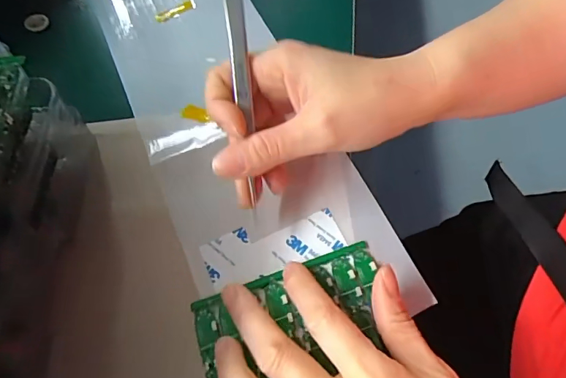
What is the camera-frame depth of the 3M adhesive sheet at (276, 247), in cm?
25.0
